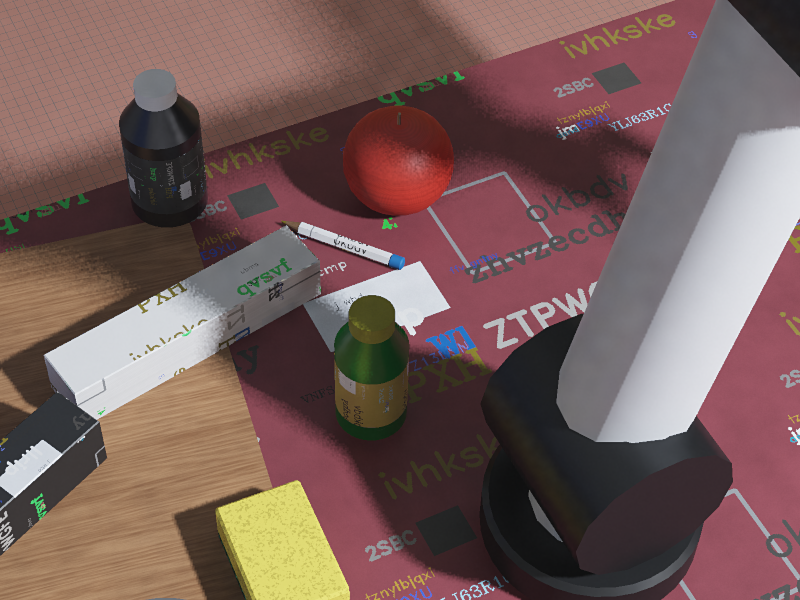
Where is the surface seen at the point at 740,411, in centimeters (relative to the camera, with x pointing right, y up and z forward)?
(23.6, -7.7, 113.5)

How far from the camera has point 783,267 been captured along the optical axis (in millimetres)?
1220

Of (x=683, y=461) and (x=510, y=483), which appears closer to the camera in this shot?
(x=683, y=461)

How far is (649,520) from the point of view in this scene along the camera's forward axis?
96.9 centimetres

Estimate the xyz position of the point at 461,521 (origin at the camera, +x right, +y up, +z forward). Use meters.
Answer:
(0.040, -0.145, 1.075)

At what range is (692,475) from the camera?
3.122 feet

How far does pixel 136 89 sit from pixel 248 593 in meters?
0.371

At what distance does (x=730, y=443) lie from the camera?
3.668 ft

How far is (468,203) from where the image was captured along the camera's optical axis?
4.116 feet

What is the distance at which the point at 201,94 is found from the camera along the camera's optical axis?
7.302 feet

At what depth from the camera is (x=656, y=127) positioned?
1311mm

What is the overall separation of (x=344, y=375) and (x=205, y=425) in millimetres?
114

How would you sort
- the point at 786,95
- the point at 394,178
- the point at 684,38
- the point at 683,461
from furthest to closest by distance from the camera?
the point at 684,38 → the point at 394,178 → the point at 683,461 → the point at 786,95

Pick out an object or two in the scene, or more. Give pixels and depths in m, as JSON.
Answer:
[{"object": "pencil", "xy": [347, 244], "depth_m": 1.214}]

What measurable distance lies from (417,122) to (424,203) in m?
0.060

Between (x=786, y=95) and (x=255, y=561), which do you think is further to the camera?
(x=255, y=561)

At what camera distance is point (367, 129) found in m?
1.202

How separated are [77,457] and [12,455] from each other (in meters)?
0.042
